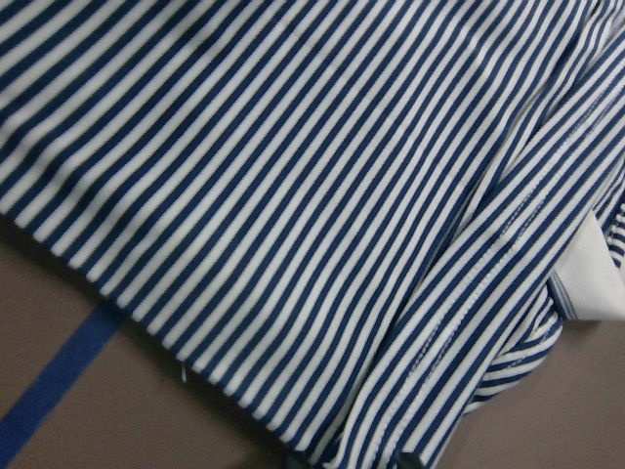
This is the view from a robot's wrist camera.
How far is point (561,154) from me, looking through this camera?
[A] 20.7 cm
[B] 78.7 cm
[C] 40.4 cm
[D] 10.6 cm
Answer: [A] 20.7 cm
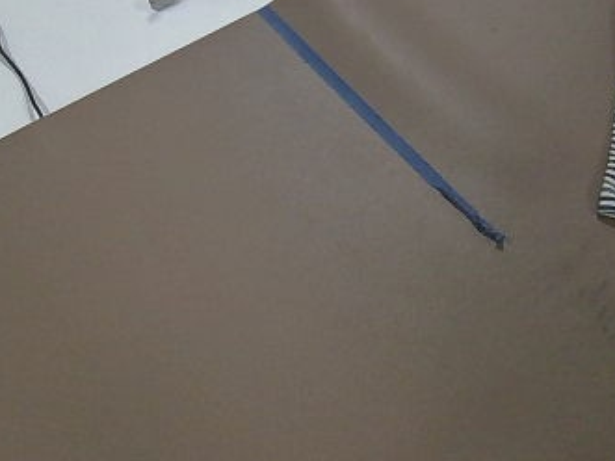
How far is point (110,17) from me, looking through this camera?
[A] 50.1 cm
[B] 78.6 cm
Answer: [B] 78.6 cm
